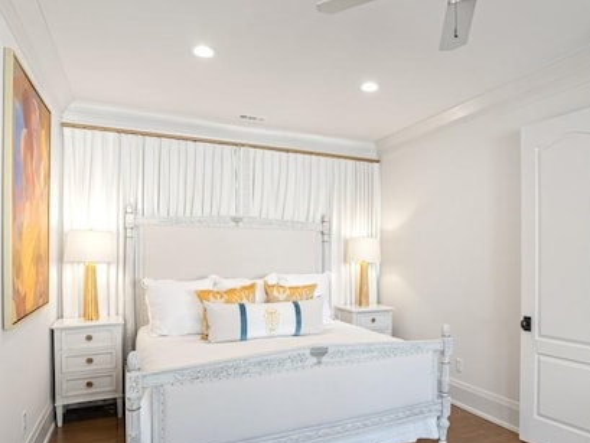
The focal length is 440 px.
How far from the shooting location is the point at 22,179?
2.72 metres

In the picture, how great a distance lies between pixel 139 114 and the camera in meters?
4.49

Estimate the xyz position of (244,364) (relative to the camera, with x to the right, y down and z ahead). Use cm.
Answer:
(-28, 81, 251)

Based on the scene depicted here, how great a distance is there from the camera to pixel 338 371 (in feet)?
8.95

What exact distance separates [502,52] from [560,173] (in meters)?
0.91

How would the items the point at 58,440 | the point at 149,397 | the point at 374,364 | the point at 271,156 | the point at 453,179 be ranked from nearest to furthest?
1. the point at 149,397
2. the point at 374,364
3. the point at 58,440
4. the point at 453,179
5. the point at 271,156

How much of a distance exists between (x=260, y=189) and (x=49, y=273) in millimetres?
2114

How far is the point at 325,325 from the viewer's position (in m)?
4.06

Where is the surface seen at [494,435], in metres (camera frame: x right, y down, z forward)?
(1.55, 1.66, 3.20)

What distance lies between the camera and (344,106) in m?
4.08

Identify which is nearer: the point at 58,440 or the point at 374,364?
the point at 374,364

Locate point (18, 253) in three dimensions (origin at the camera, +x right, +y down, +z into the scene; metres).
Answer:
(-1.47, 0.18, 2.57)

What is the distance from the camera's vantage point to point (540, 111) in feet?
10.7

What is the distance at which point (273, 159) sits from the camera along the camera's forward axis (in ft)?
16.3

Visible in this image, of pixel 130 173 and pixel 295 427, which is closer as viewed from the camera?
pixel 295 427

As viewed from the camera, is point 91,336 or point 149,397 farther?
point 91,336

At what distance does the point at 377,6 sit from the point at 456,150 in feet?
6.63

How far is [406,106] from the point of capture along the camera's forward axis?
158 inches

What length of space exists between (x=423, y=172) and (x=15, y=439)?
3894mm

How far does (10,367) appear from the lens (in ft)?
8.38

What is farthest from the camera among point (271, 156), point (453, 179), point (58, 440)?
point (271, 156)

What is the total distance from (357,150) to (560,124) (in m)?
2.66

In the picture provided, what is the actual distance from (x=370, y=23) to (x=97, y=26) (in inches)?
63.5
